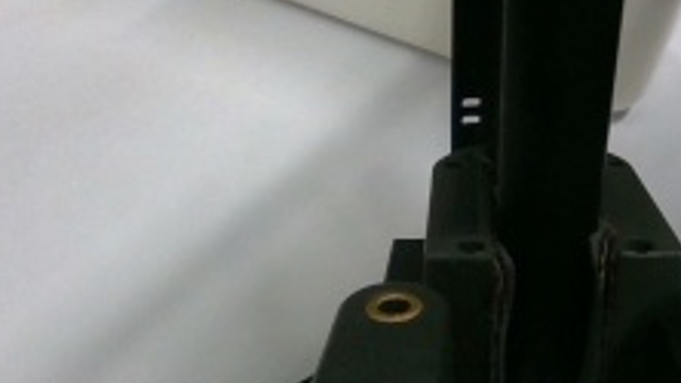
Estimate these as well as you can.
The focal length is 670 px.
> Compute the norm of the vector from point (332, 219) to point (292, 121). (Unit: metres) Answer in JSON.
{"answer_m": 0.060}
> Compute the norm of the vector from point (443, 234) to point (507, 160). (Unit: metres) Answer in JSON.
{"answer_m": 0.014}
> Compute the norm of the vector from point (523, 53) to point (274, 170). (Unit: metres) Answer in JSON.
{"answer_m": 0.216}
> camera to point (274, 170) distance pls
(Unit: metres) Answer in JSON.
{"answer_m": 0.278}
> Which of point (292, 121) and point (507, 160) is the camera farther from? Answer in JSON.
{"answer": "point (292, 121)"}
> What's the depth of point (332, 219) in this frame (metres)? Answer in JSON.
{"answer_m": 0.258}
